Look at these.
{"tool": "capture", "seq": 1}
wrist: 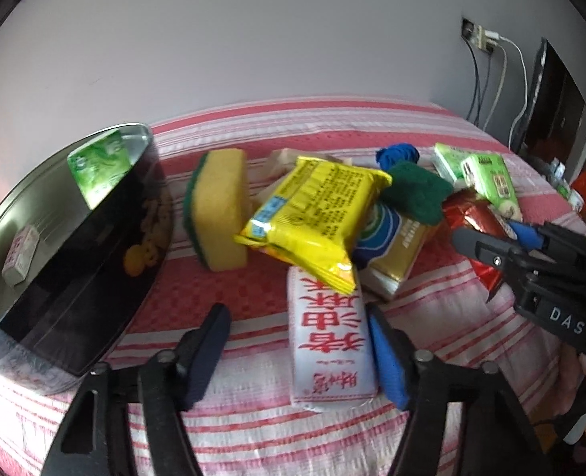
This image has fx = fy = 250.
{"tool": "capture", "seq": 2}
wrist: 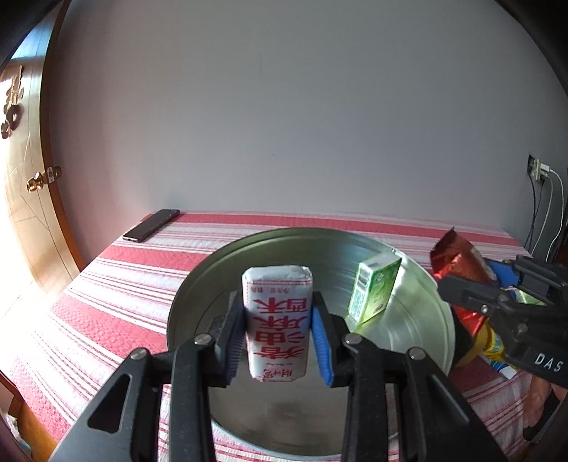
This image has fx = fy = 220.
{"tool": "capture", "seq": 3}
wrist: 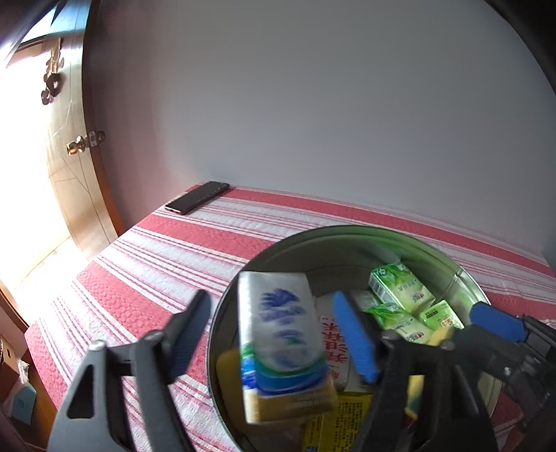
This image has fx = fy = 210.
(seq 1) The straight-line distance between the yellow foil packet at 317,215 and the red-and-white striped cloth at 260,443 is 11.2 cm.
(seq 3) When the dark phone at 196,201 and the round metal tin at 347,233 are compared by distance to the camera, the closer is the round metal tin.
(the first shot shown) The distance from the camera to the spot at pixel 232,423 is 8.6 cm.
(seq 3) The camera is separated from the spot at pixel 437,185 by 34.1 cm.
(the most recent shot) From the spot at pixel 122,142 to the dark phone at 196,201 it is 47.4 cm.
